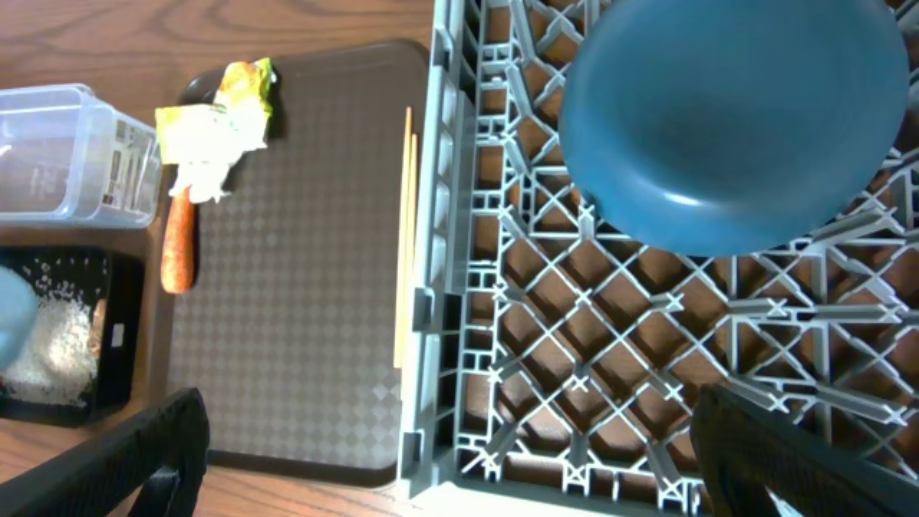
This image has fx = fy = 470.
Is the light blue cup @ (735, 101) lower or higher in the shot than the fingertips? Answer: In the shot, the light blue cup @ (735, 101) appears higher than the fingertips.
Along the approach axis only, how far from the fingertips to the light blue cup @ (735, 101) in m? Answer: 0.203 metres more.
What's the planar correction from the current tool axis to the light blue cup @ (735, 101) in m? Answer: You'd go 0.157 metres to the right and 0.042 metres up.
